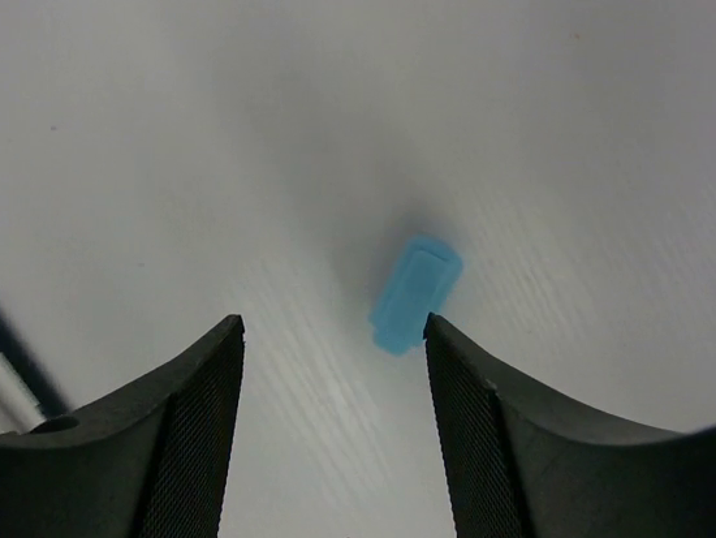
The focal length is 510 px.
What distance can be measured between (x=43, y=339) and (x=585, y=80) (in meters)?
0.257

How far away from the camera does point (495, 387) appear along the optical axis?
0.095m

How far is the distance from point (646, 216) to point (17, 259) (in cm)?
26.9

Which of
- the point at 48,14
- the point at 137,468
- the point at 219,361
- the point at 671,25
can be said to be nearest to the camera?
the point at 137,468

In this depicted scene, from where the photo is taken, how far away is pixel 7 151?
0.730ft

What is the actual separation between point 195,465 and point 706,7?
0.728ft

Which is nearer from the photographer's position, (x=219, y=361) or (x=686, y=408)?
(x=219, y=361)

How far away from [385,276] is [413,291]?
0.019 m

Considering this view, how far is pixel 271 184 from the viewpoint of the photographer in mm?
210

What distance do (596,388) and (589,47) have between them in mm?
131

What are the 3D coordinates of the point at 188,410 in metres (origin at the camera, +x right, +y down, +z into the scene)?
(-0.032, 0.026, 0.094)

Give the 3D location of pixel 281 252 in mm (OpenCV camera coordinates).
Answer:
(-32, -7, 212)

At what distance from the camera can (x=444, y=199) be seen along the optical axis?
7.95 inches

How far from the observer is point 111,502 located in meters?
0.063

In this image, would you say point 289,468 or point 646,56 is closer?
point 646,56

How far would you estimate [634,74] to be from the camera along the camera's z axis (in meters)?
0.189

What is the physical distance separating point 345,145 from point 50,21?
0.142 meters

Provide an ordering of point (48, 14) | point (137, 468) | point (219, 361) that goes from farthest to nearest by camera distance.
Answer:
1. point (48, 14)
2. point (219, 361)
3. point (137, 468)

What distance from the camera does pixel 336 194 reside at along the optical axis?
20.7cm

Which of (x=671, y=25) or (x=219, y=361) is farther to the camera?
(x=671, y=25)

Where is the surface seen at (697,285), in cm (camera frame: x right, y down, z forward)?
(12.8, 0.6, 19.5)

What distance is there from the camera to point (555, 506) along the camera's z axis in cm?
6.2

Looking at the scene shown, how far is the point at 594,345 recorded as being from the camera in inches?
7.95
